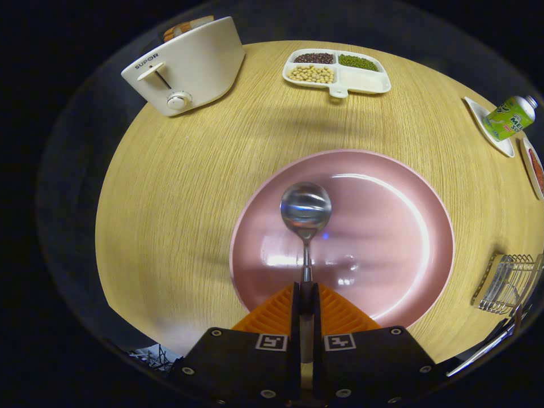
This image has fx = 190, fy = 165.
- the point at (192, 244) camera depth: 196 mm.
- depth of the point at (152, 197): 224 mm.
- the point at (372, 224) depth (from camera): 152 mm.
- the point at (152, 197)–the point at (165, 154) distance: 71 mm.
